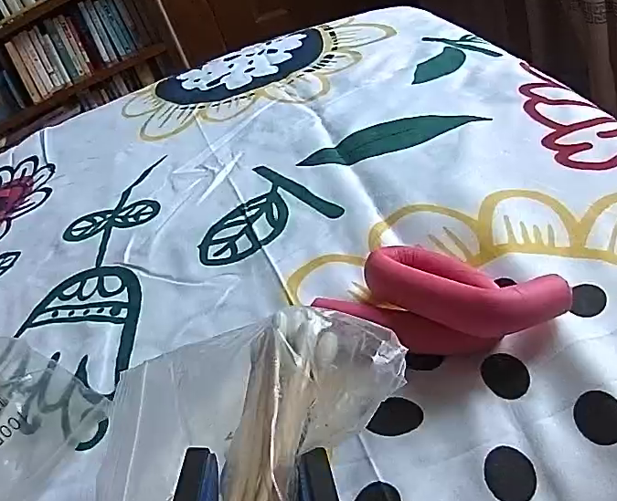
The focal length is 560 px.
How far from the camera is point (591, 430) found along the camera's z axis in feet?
0.510

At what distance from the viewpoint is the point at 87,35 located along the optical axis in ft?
4.739

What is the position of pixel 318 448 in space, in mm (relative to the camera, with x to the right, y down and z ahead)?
(3, 42, 115)

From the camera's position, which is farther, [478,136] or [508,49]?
[508,49]

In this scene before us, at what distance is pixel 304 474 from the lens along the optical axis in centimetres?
10.5

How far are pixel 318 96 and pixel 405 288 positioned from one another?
0.236m

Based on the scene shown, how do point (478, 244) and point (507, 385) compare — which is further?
point (478, 244)

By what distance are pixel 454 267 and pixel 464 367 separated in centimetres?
3.8

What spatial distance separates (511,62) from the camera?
364mm

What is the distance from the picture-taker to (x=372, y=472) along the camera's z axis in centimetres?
16.8

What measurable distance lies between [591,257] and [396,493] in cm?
12.6

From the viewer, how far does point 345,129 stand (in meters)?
0.341

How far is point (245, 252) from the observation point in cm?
27.5

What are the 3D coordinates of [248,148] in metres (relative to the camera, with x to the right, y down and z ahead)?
(-0.038, -0.067, 0.361)

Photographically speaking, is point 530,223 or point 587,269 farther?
point 530,223

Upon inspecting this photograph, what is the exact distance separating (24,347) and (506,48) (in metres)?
1.484

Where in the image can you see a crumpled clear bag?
[9,415]

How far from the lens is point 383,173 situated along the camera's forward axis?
0.293m
